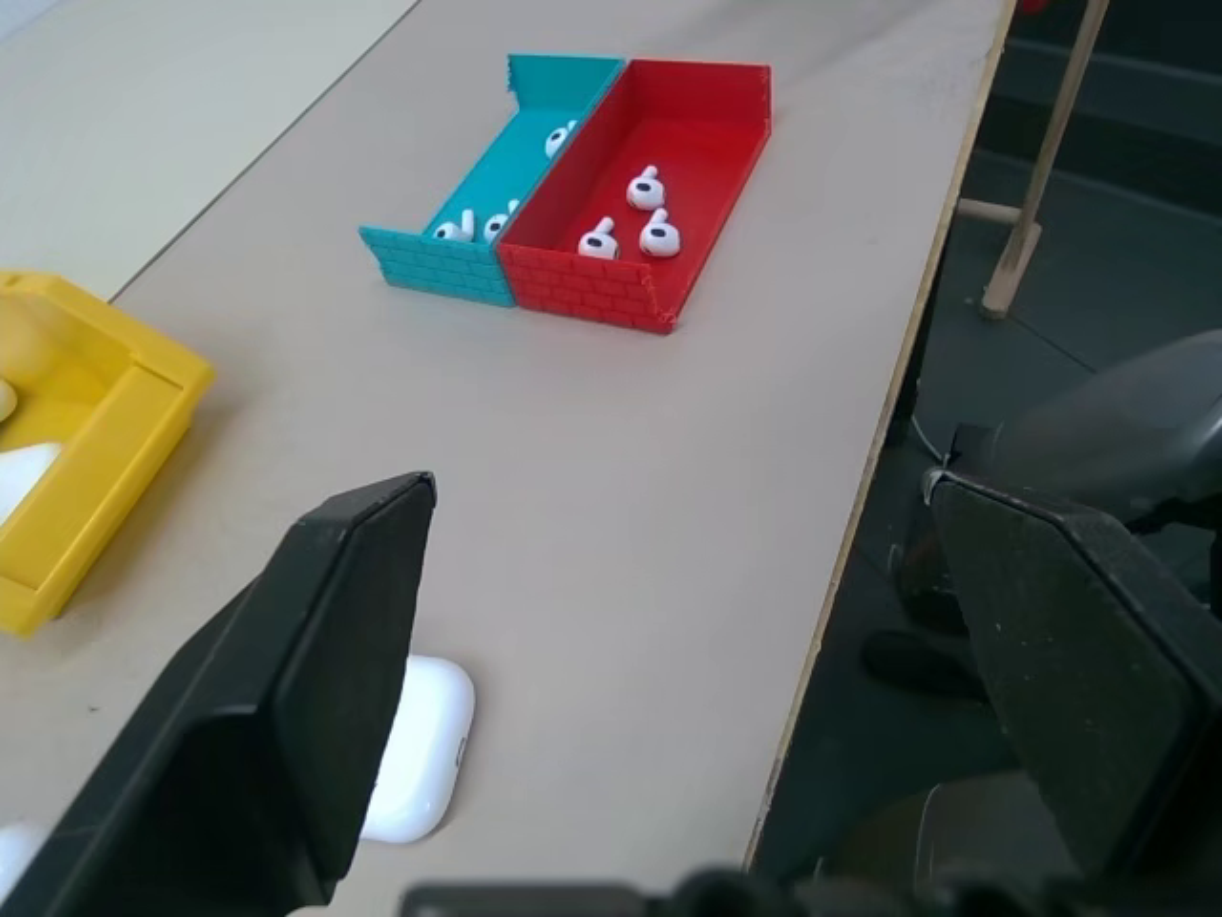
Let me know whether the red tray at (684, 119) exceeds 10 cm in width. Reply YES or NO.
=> NO
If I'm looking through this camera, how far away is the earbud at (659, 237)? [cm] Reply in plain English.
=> The depth is 31.3 cm.
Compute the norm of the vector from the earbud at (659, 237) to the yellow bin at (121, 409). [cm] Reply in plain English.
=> Roughly 21.8 cm.
